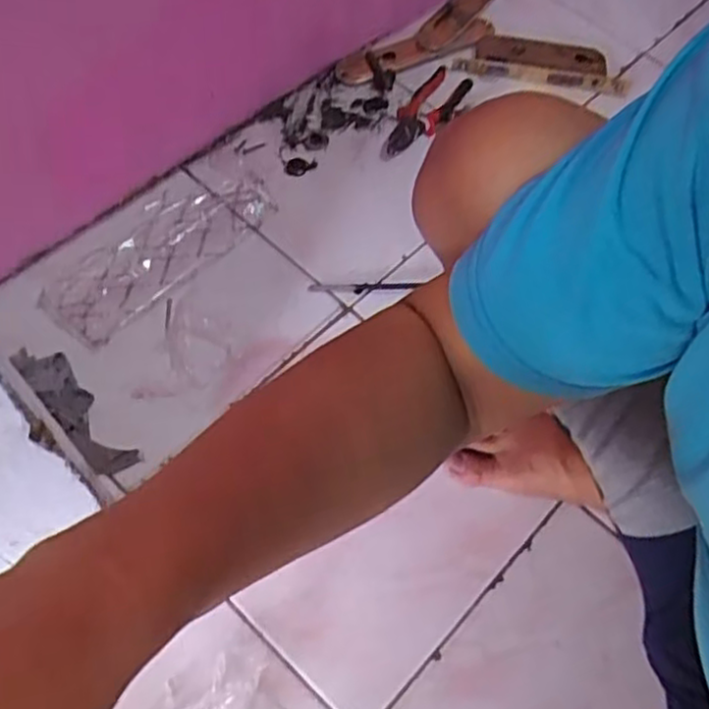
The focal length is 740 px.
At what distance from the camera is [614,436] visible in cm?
45.1

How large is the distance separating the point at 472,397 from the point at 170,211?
21.72 inches

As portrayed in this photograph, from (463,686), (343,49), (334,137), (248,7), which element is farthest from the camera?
(343,49)

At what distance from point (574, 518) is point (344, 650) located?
253 mm

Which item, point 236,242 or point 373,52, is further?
point 373,52

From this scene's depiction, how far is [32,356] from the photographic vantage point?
0.744 meters

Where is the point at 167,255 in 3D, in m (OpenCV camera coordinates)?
(-0.208, -0.110, 0.820)

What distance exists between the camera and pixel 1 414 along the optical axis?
0.399m

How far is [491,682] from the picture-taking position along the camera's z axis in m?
0.647

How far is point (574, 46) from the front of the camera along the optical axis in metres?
1.020

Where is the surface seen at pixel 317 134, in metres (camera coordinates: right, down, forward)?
(-0.046, -0.278, 0.931)

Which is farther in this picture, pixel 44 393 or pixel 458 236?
pixel 44 393

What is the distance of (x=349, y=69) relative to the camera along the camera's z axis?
3.221ft

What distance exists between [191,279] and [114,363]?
0.414 ft

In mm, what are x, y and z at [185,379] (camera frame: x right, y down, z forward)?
(-175, 26, 764)

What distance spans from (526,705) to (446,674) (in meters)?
0.073

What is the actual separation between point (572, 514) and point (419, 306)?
0.419 metres

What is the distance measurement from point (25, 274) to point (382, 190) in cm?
41.9

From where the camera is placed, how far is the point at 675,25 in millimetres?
1068

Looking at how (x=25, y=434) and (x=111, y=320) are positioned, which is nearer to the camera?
(x=25, y=434)

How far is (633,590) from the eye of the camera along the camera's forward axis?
2.221 feet

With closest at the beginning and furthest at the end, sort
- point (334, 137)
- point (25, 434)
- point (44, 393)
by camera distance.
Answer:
point (25, 434) → point (44, 393) → point (334, 137)

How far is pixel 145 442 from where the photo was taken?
72.3cm
